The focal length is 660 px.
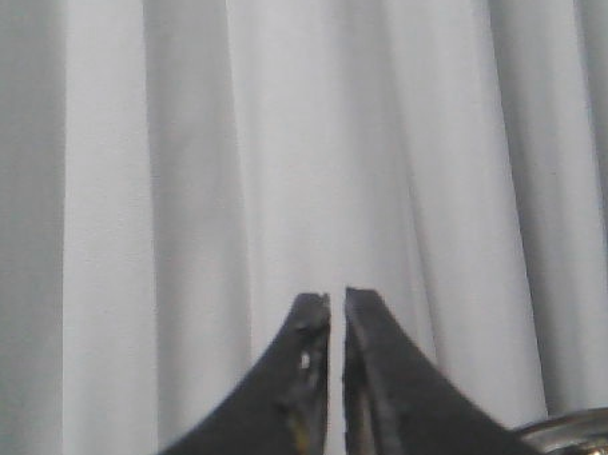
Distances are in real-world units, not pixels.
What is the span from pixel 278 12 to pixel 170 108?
148 mm

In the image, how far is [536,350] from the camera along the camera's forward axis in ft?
2.344

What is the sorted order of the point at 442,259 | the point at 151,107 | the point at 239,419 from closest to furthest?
the point at 239,419 → the point at 151,107 → the point at 442,259

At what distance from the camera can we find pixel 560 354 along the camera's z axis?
745mm

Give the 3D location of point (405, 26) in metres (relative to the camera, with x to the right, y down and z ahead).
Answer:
(0.109, -0.217, 0.693)

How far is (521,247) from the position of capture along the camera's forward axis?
711 mm

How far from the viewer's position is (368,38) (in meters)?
0.671

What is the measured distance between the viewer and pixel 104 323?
2.142 ft

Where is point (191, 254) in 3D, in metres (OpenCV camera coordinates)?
(-0.114, 0.027, 0.680)

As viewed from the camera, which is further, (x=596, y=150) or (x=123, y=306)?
(x=596, y=150)

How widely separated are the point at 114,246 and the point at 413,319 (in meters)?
0.311

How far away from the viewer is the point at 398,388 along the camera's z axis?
0.262 ft

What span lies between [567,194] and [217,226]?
386 millimetres

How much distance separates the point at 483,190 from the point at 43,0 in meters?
0.485

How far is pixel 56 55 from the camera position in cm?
65.8

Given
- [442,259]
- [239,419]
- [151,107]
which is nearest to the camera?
[239,419]

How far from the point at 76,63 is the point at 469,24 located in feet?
1.305

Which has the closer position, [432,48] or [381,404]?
[381,404]

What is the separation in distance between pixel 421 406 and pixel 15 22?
67.6 cm

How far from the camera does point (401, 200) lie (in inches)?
27.32

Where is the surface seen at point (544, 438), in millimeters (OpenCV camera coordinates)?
(148, 129, 412)

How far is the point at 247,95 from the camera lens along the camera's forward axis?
0.682 meters

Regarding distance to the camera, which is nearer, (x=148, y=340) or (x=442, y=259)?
(x=148, y=340)
